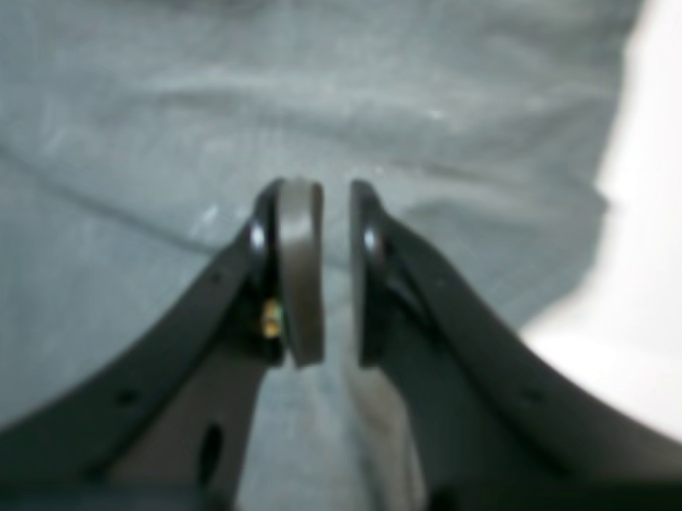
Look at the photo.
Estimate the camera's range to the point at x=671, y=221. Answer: around 190 mm
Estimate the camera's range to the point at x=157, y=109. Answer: around 163 mm
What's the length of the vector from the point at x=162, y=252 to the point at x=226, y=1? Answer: around 98 mm
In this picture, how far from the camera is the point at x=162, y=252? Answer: around 171 mm
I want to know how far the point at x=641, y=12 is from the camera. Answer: around 175 mm
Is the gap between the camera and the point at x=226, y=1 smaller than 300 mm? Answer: yes
